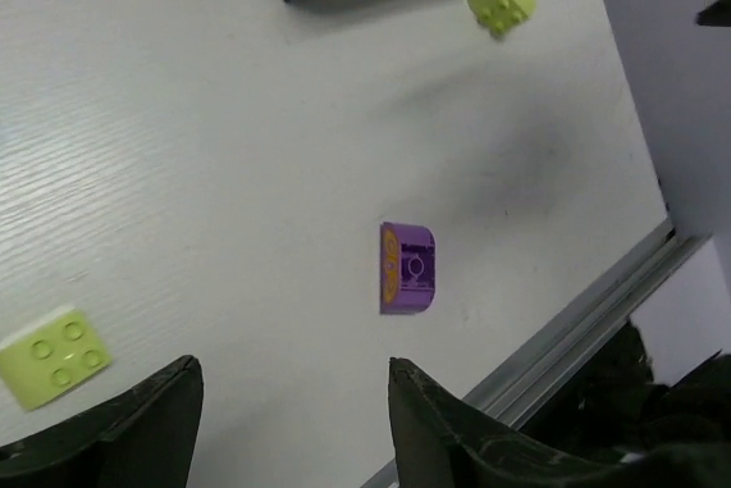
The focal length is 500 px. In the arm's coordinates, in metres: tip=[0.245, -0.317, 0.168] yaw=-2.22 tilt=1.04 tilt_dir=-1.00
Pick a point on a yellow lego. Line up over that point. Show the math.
Yellow lego: pixel (496, 22)
Spot straight below the gripper: (166, 355)
Offset right in the image ≈ 0.247 m
Offset up in the image ≈ 0.263 m
Image right, in the arm's axes = (cos(yaw), sin(yaw)) = (cos(-2.22), sin(-2.22)) = (-0.605, -0.797)
Image up, in the arm's axes = (-sin(yaw), cos(yaw)) = (0.797, -0.605)
Move = offset right * image right + offset up * image up = 0.247 * (-0.605, -0.797) + 0.263 * (0.797, -0.605) = (0.060, -0.356) m
Goal = tip + move = (0.245, -0.317) + (0.060, -0.356) = (0.305, -0.673) m
Length of the move = sqrt(0.060^2 + (-0.356)^2) = 0.361 m
Lined up to begin with (within 0.02 m)? 0.361 >= 0.02, so no
